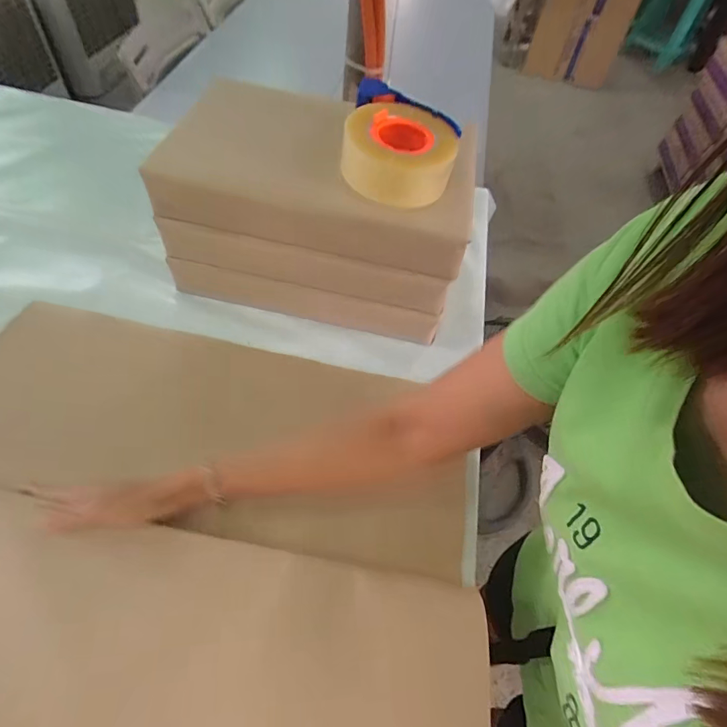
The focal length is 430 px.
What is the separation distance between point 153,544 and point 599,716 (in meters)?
0.35

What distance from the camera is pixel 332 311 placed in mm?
601

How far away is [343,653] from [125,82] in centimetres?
192.2

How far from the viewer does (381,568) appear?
1.335ft

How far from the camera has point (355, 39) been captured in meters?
0.76

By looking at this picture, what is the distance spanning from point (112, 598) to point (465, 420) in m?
0.33

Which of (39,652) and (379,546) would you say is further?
(379,546)

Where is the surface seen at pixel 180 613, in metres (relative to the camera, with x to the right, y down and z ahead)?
(-0.154, 0.209, 0.363)

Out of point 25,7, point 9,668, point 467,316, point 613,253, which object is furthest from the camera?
point 25,7

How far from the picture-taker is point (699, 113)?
62.28 inches

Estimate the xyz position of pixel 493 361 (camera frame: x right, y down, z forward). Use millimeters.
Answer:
(98, -2, 327)

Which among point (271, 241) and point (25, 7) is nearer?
point (271, 241)

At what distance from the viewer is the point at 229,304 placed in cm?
62.2

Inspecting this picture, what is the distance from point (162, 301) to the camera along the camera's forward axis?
2.004 feet

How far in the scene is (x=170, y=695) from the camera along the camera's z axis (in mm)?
332

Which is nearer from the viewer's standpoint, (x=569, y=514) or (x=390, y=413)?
(x=569, y=514)

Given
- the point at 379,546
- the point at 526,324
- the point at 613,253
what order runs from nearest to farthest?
the point at 613,253, the point at 526,324, the point at 379,546

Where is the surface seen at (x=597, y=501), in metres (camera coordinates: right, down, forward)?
(0.133, 0.078, 0.246)

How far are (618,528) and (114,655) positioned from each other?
381 mm

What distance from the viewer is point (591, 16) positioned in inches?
77.50

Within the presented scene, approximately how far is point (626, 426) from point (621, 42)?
107.40 inches

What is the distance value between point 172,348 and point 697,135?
6.492 feet

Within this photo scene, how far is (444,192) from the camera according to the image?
494 millimetres
